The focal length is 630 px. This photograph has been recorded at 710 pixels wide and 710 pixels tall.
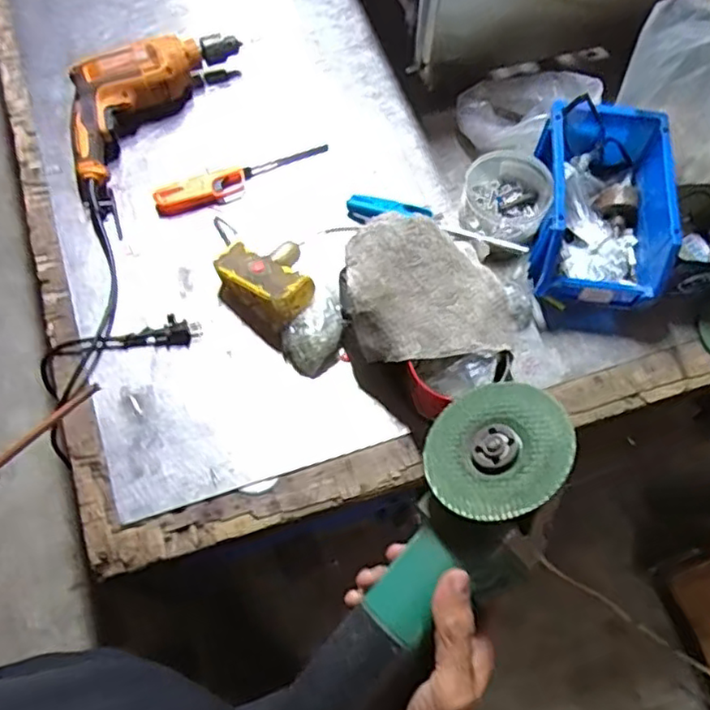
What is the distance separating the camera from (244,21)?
100.1cm

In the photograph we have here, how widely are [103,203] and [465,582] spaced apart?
2.354 feet

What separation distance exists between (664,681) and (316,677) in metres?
1.241

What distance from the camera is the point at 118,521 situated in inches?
27.54

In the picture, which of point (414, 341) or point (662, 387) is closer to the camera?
point (414, 341)

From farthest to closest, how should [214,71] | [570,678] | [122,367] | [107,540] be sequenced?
1. [570,678]
2. [214,71]
3. [122,367]
4. [107,540]

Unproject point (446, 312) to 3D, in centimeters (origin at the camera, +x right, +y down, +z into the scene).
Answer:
(10.4, -4.5, 71.1)

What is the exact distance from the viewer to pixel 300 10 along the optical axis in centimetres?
104.9

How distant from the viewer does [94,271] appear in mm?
840

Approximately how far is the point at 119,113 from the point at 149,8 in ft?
0.844

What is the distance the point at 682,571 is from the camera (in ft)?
4.142

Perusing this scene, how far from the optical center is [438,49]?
0.939 meters

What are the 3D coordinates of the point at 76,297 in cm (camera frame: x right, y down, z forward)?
(-35.3, -7.0, 82.3)

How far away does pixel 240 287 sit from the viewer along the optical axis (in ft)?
2.615

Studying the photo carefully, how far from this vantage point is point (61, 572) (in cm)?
134.3

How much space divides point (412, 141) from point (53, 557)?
1118 millimetres

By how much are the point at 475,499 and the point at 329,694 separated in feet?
0.481

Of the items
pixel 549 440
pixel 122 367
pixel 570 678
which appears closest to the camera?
pixel 549 440

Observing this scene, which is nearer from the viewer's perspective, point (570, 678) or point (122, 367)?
point (122, 367)

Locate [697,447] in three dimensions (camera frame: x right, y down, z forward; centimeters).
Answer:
(78.2, 21.4, 140.7)

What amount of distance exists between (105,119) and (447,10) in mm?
482

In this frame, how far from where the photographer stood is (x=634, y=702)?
126.2 cm
